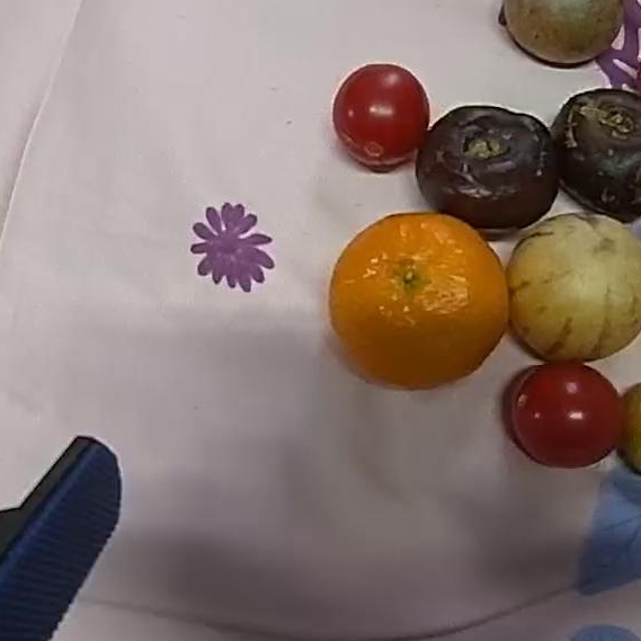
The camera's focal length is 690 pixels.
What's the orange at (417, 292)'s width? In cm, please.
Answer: ~4.5 cm
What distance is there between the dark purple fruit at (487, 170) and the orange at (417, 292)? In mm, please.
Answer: ~48 mm
